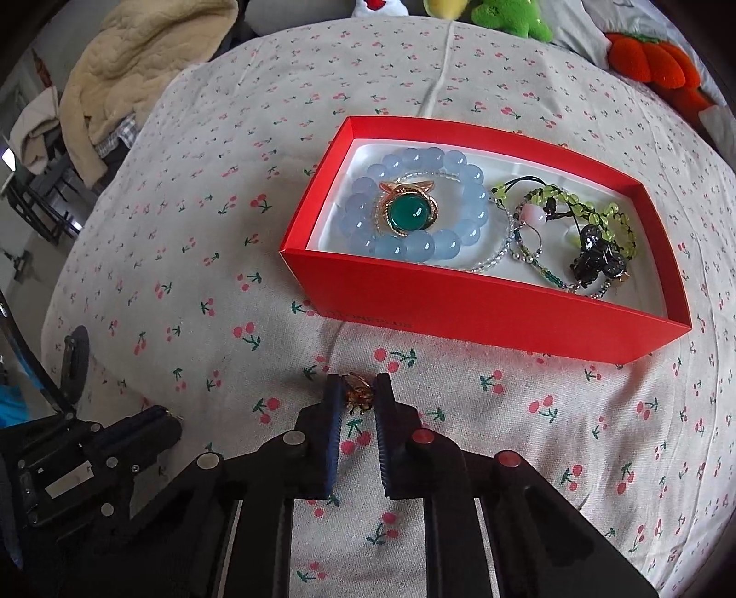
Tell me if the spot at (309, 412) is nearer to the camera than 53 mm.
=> No.
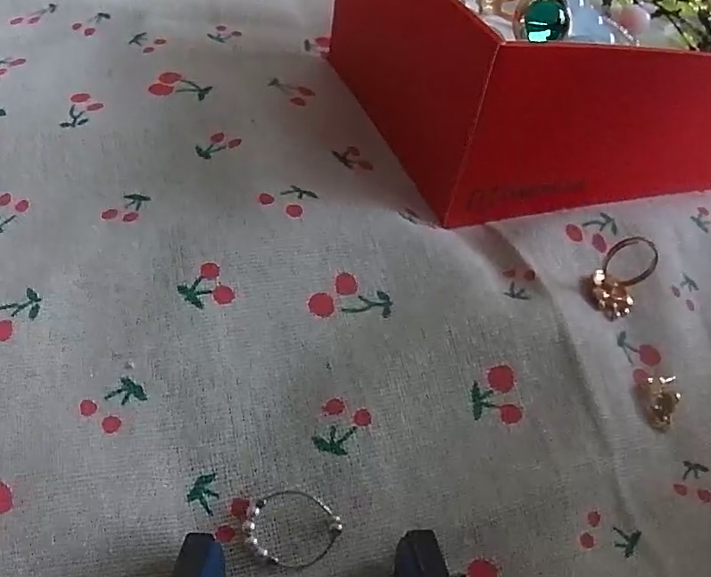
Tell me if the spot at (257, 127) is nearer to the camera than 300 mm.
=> Yes.
